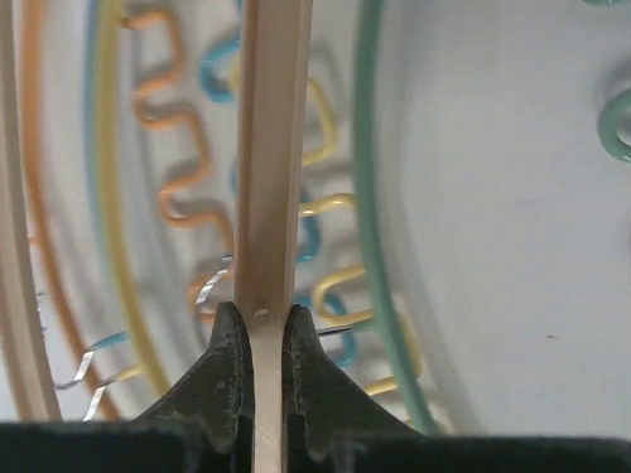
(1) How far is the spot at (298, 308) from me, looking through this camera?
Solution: 5.4 inches or so.
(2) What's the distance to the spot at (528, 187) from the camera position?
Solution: Roughly 7.5 inches from the viewpoint.
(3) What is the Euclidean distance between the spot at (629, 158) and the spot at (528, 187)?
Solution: Straight line: 1.2 inches.
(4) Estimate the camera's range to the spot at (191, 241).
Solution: Its depth is about 10.1 inches.
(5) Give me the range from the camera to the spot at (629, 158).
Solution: 6.8 inches or so.
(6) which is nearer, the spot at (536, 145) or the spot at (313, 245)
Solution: The spot at (536, 145) is closer.
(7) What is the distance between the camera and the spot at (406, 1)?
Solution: I'd estimate 7.8 inches.
